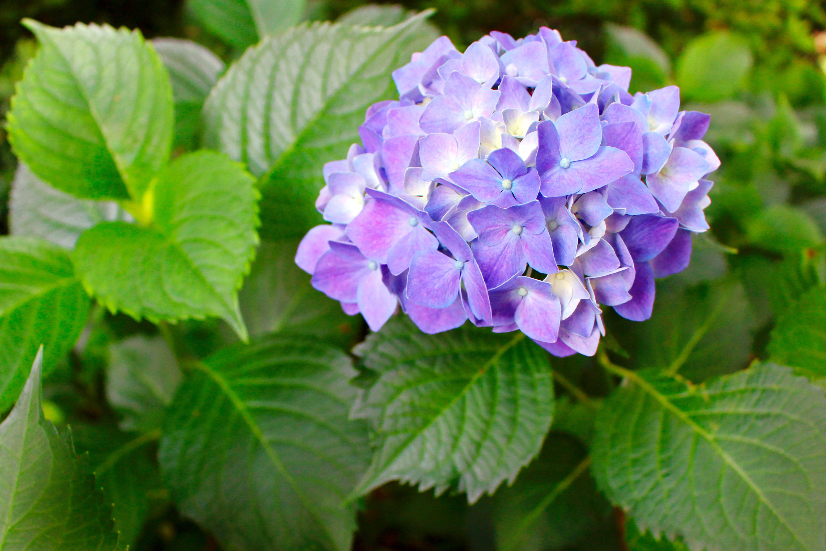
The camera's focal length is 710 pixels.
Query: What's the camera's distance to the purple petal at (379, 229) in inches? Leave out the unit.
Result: 9.7
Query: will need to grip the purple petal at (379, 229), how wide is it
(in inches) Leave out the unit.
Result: 0.8
